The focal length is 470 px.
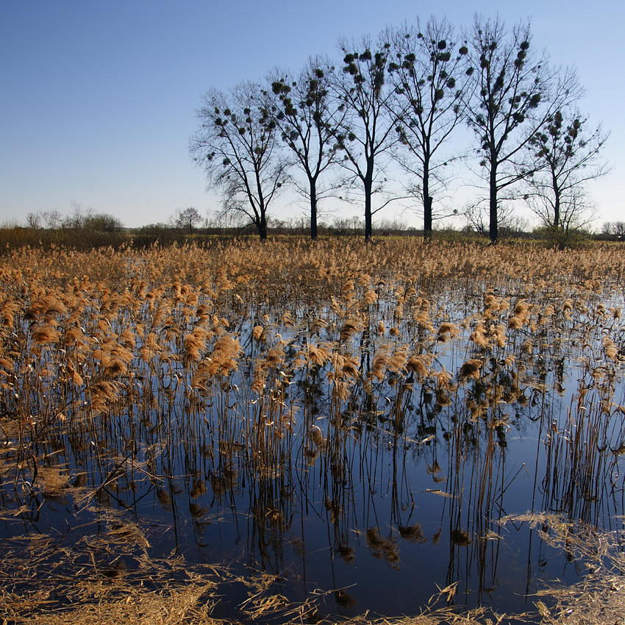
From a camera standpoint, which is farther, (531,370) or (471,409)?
(531,370)

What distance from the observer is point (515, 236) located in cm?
3625

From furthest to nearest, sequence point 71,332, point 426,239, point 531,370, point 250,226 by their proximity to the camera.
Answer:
1. point 250,226
2. point 426,239
3. point 531,370
4. point 71,332

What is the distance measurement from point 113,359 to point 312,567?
93.7 inches

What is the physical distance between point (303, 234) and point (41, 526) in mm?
38337

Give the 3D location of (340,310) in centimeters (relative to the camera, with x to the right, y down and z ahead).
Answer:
(44, -3, 751)

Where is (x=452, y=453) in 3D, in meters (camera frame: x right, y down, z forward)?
(1.23, 1.23, 4.09)

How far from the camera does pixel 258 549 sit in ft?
10.5

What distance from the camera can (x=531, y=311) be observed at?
829cm

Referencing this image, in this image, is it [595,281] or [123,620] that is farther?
[595,281]

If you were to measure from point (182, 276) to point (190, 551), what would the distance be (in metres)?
9.20

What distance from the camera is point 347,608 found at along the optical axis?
8.81ft

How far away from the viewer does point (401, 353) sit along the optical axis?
4320 millimetres

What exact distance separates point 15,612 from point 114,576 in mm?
516

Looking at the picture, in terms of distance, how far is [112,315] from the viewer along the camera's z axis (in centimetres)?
580

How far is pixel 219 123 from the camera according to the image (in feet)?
107

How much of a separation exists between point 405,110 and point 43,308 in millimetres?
27497

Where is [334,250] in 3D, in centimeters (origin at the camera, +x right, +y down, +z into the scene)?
(94, -261, 1967)

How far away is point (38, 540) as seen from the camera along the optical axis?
3.22 meters

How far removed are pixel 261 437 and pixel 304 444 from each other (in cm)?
67

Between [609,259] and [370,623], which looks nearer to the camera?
[370,623]

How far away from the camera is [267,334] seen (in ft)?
26.9

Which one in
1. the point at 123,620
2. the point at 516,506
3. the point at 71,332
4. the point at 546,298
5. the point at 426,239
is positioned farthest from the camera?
the point at 426,239
